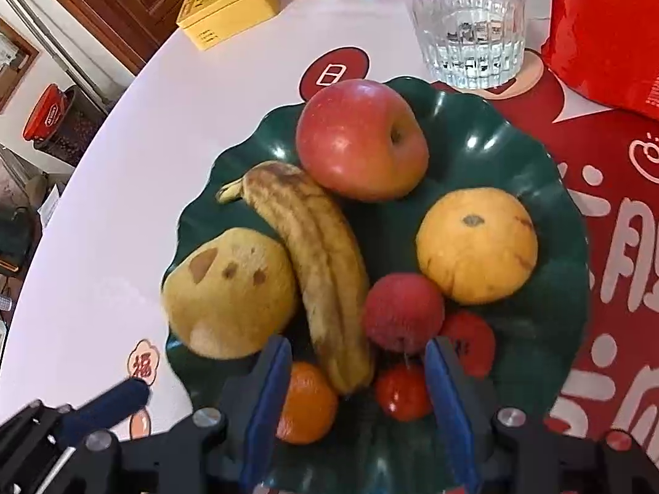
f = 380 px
Prompt: Should the plate at x=374, y=461 go down or up in the frame in order to reach the red lychee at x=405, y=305?
Response: up

Prompt: The banana: which way does the red lychee have to move to get there, right or left?
Response: left

Prompt: Would the red lychee be too wide for fingers opened to 0.018 meters?
Response: yes

Prompt: Hey, the place where the banana at x=282, y=194 is: how would the plate at x=374, y=461 have to move to get there, in the camera's left/right, up/down and forward/back? Measure in m.
Response: 0.048 meters to the left, 0.133 meters up and 0.033 meters forward

